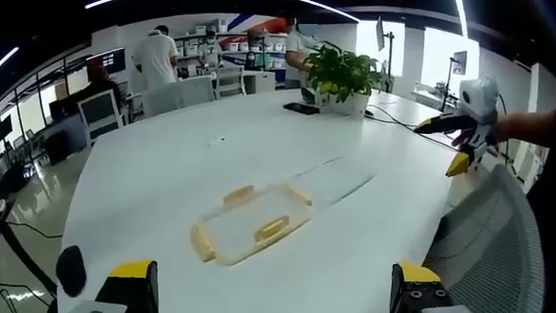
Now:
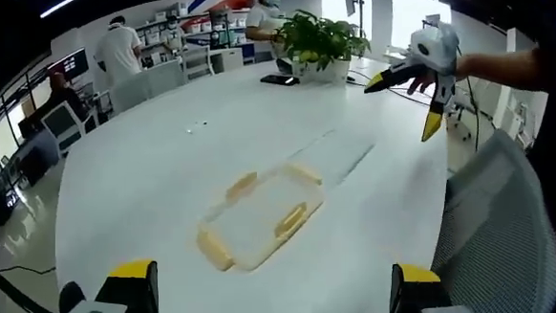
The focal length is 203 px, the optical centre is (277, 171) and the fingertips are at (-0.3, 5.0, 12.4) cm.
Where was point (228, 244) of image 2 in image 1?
[215, 241]
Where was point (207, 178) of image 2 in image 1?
[213, 185]
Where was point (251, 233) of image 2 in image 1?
[237, 235]
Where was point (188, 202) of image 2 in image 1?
[191, 202]
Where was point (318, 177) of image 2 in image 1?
[309, 199]
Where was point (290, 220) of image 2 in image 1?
[271, 229]
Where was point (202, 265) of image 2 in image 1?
[188, 254]
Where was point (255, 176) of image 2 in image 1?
[252, 189]
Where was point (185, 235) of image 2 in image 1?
[181, 229]
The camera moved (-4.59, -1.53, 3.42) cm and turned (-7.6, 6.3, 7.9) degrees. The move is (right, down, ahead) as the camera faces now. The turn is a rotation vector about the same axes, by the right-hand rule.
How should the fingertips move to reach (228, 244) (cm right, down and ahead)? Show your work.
In image 1: (215, 241)
Lens distortion: small
Without the rotation = (215, 241) rotated by (7.6, -6.3, -7.9) degrees = (201, 223)
Disparity in x = 201 - 228 = -27 px
Pixels from centre = 201 - 277 = -76 px
Depth = (focal length × move right - pixels from centre × move ahead) / disparity = (203 × (-4.59) - (-76) × 3.42) / (-27) = (-931.77 - (-259.92)) / (-27) = -671.85 / (-27) = 24.9 cm
Right of the camera ≈ -6.4 cm
Down from the camera ≈ 9.5 cm
Offset = (right, down, depth) - fingertips = (-6.4, 9.5, 24.9) - (-0.3, 5.0, 12.4) = (-6.1, 4.5, 12.5) cm
Between the fingers? no
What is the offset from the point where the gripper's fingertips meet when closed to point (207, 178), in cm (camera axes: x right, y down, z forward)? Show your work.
In image 1: (213, 185)
Lens distortion: small
Without the rotation = (213, 185) rotated by (7.6, -6.3, -7.9) degrees = (189, 169)
Disparity in x = 189 - 207 = -18 px
Pixels from centre = 189 - 277 = -88 px
Depth = (focal length × move right - pixels from centre × move ahead) / disparity = (203 × (-4.59) - (-88) × 3.42) / (-18) = (-931.77 - (-300.96)) / (-18) = -630.81 / (-18) = 35.0 cm
Right of the camera ≈ -12.5 cm
Down from the camera ≈ 1.2 cm
Offset = (right, down, depth) - fingertips = (-12.5, 1.2, 35.0) - (-0.3, 5.0, 12.4) = (-12.2, -3.8, 22.6) cm
Between the fingers? no
